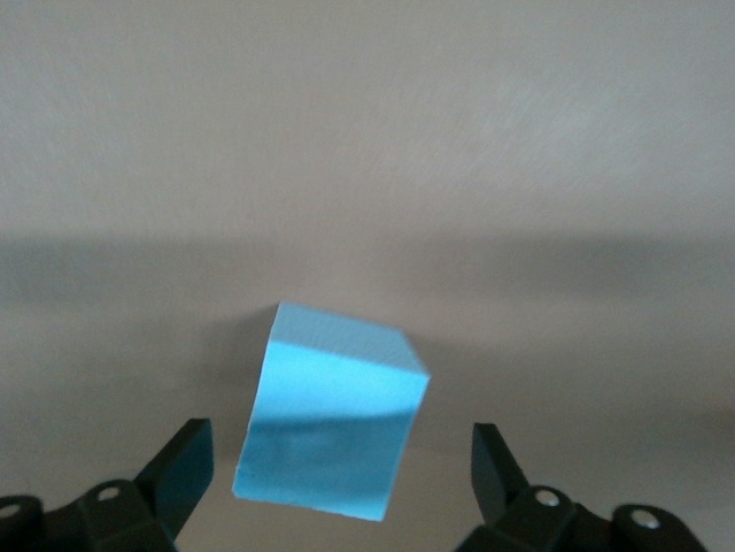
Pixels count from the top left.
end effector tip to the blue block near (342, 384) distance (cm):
3
